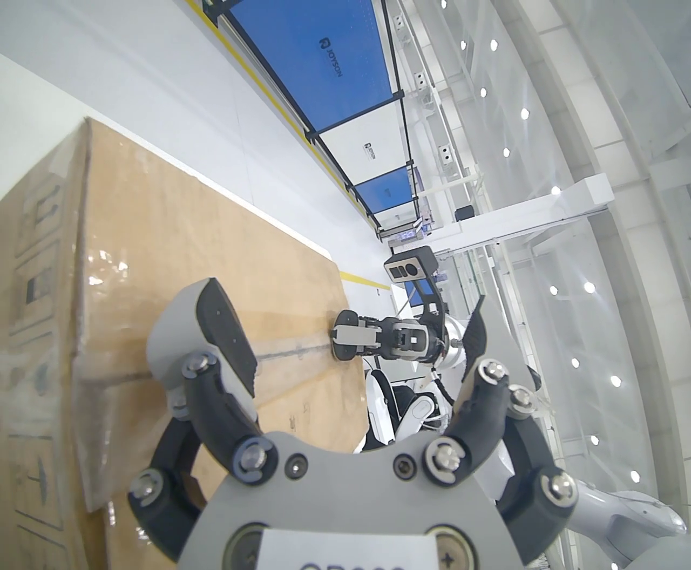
the spot at pixel <550, 185> camera depth: 6.83 meters.
depth at the spot at pixel <569, 164>: 6.34 meters.
camera-to-spot at pixel <253, 174> distance: 1.70 meters.
depth of the spot at pixel <336, 150>: 3.25 meters.
the spot at pixel <323, 92> z distance from camera: 2.39 meters.
depth reading for the spot at pixel <600, 303>: 5.93 meters.
depth at the spot at pixel <241, 51>: 1.83 meters.
